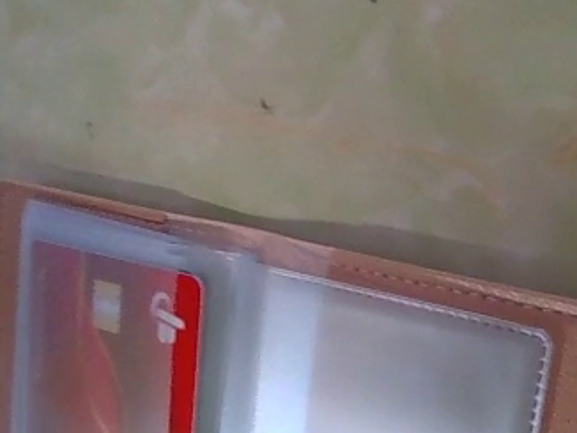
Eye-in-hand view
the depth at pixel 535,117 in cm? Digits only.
11.1
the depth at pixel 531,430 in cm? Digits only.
11.1
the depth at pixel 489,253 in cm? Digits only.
11.6
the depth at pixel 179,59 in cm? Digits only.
15.7
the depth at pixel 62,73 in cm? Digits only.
18.0
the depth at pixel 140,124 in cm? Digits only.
16.4
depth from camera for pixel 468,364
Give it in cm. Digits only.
11.7
